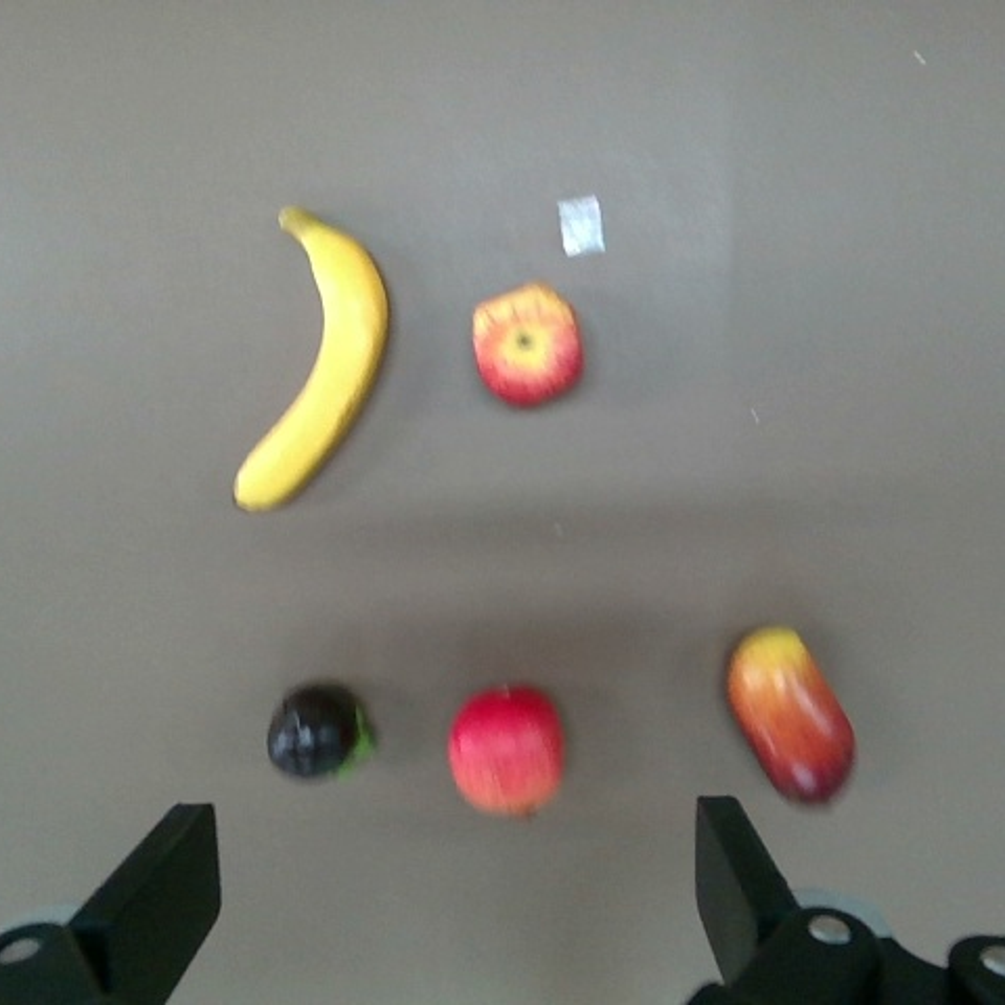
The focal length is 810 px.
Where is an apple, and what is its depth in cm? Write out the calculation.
Location: (503, 748)
Edge pixels: (506, 685), (506, 815)
Span in the image = 815 - 685 = 130 px
True span ≈ 8.1 cm
Depth = focal length * true span / span in the image = 810 * 8.1 / 130 = 50.5 cm
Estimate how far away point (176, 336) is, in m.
0.53
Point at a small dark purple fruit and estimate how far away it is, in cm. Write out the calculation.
Location: (319, 727)
Edge pixels: (268, 742), (365, 717)
Span in the image = sqrt((365 - 268)^2 + (742 - 717)^2) = 100 px
True span ≈ 6.5 cm
Depth = focal length * true span / span in the image = 810 * 6.5 / 100 = 52.6 cm
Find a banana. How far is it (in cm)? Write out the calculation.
Location: (294, 449)
Edge pixels: (296, 493), (340, 231)
Span in the image = sqrt((340 - 296)^2 + (493 - 231)^2) = 266 px
True span ≈ 16.6 cm
Depth = focal length * true span / span in the image = 810 * 16.6 / 266 = 50.5 cm
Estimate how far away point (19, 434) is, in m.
0.55
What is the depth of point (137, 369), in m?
0.53
